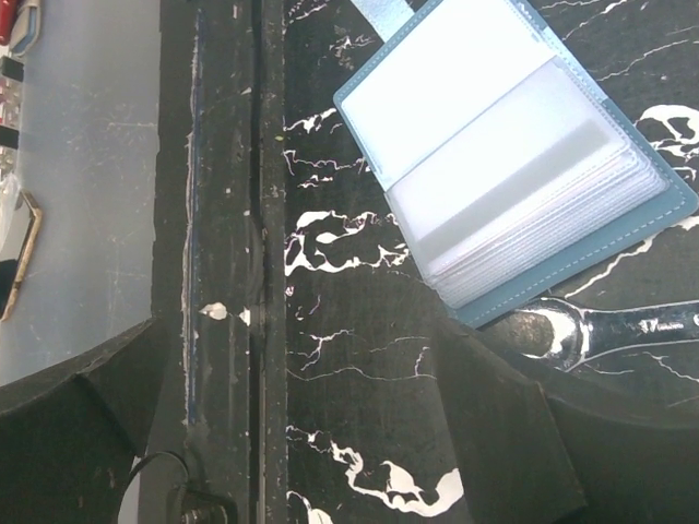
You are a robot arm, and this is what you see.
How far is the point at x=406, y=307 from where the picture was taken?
0.252 metres

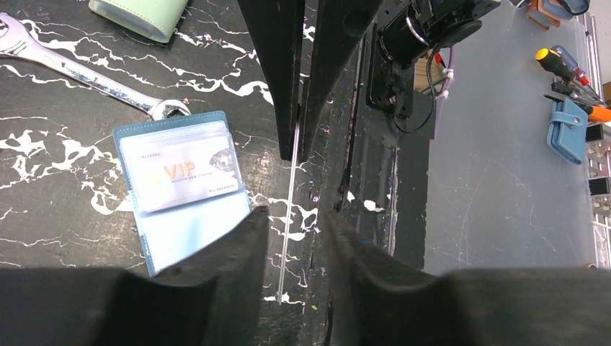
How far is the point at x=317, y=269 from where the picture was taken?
0.338 metres

